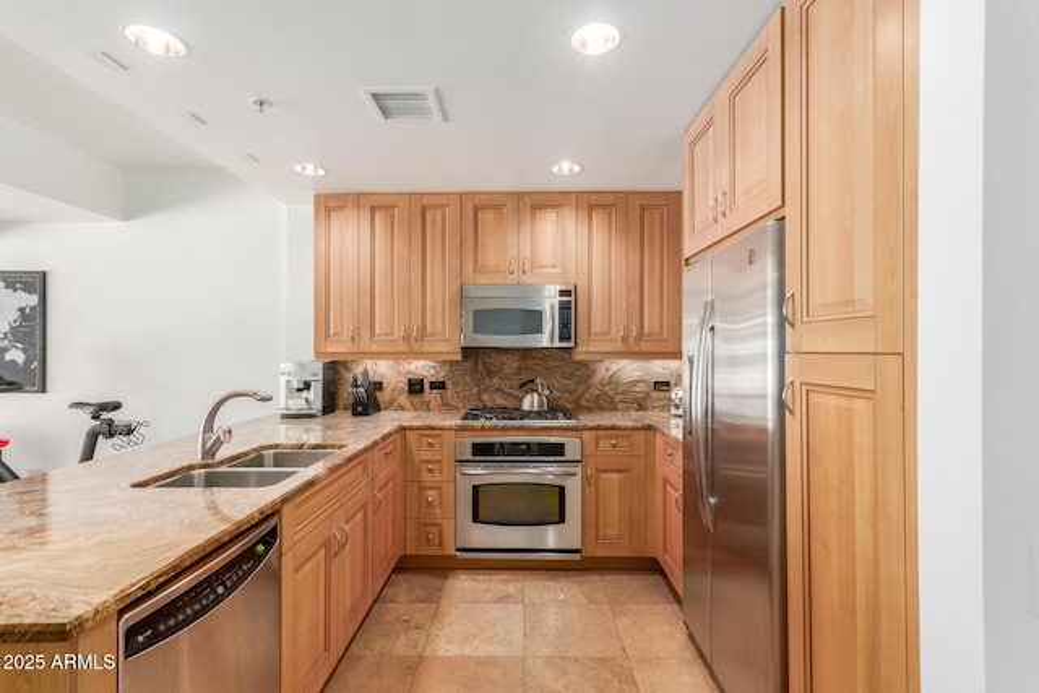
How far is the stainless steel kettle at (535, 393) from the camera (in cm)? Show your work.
Opposite edges: (535, 378), (535, 411)
True span ≈ 23.0 cm
Span in pixels = 411 - 378 = 33 px
Focal length ≈ 510 px
Depth = focal length × true span / span in pixels = 510 × 23.0 / 33 = 355.5 cm
